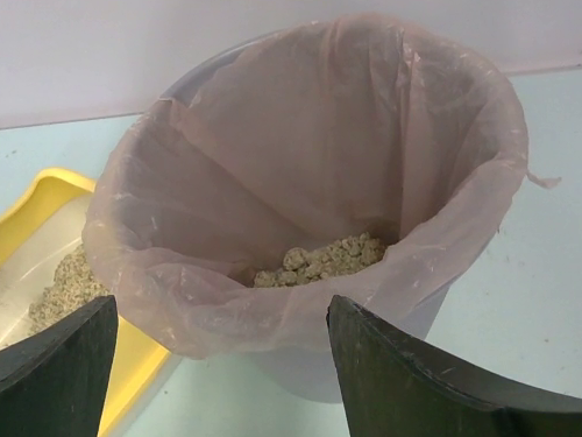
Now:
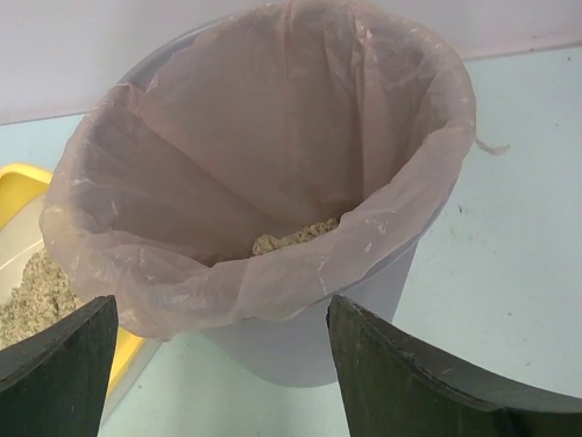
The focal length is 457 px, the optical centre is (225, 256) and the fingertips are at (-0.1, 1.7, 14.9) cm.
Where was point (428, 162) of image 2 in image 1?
[477, 197]
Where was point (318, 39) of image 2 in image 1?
[363, 58]
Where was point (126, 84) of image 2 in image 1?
[169, 99]
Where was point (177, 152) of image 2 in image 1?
[215, 165]
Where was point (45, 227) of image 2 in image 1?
[88, 241]
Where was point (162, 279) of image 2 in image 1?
[202, 299]
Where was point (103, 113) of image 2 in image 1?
[145, 127]
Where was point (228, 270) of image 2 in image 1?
[271, 298]
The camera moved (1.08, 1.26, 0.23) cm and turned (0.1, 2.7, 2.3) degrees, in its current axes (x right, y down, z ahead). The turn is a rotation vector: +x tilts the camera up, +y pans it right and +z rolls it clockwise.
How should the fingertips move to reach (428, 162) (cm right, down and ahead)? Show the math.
Same point in image 1: (477, 197)
Lens distortion: small
Without the rotation = (477, 197) rotated by (-0.1, -2.7, -2.3) degrees = (447, 190)
Shift in y = 190 - 162 = 28 px
Pixels from centre = 190 - 256 = -66 px
Depth = (focal length * move down - pixels from centre * move ahead) / shift = (457 * 1.26 - (-66) * 0.23) / 28 = (575.82 - (-15.18)) / 28 = 591 / 28 = 21.1 cm
Right of the camera = (x - centre x) * depth / focal length = (428 - 225) * 21.1 / 457 = 9.4 cm
Down from the camera = (y - centre y) * depth / focal length = (162 - 256) * 21.1 / 457 = -4.3 cm
Offset = (right, down, depth) - fingertips = (9.4, -4.3, 21.1) - (-0.1, 1.7, 14.9) = (9.5, -6.0, 6.2) cm
Is that point where the fingertips would close? no
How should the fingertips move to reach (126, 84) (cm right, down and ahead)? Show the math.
Same point in image 1: (169, 99)
Lens distortion: small
Without the rotation = (169, 99) rotated by (-0.1, -2.7, -2.3) degrees = (141, 102)
Shift in y = 102 - 84 = 18 px
Pixels from centre = 102 - 256 = -154 px
Depth = (focal length * move down - pixels from centre * move ahead) / shift = (457 * 1.26 - (-154) * 0.23) / 18 = (575.82 - (-35.42)) / 18 = 611.24 / 18 = 34.0 cm
Right of the camera = (x - centre x) * depth / focal length = (126 - 225) * 34.0 / 457 = -7.4 cm
Down from the camera = (y - centre y) * depth / focal length = (84 - 256) * 34.0 / 457 = -12.8 cm
Offset = (right, down, depth) - fingertips = (-7.4, -12.8, 34.0) - (-0.1, 1.7, 14.9) = (-7.3, -14.5, 19.1) cm
Is that point where the fingertips would close? no
